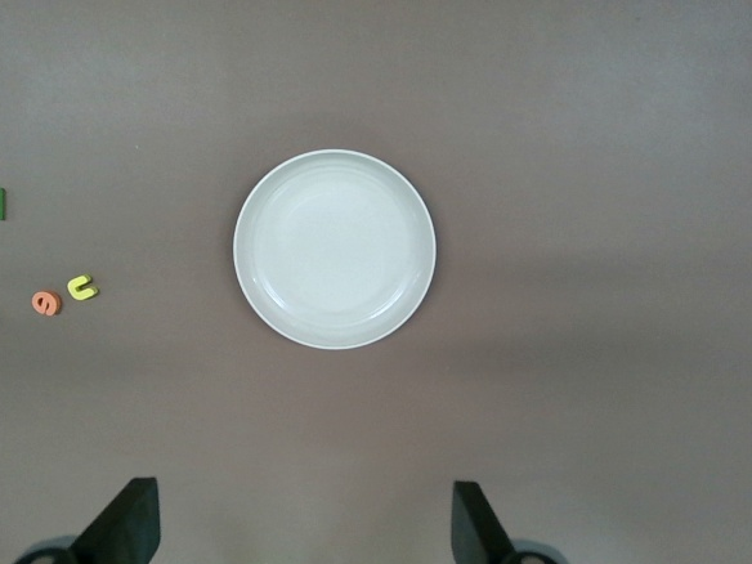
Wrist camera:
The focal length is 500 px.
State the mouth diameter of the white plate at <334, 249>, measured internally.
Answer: 187mm.
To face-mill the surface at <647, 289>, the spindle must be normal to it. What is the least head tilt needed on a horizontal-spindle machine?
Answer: 90 deg.
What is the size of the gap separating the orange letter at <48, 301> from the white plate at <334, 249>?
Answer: 198mm.
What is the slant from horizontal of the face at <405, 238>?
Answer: 19 deg.
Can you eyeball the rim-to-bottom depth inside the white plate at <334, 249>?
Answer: 18mm.
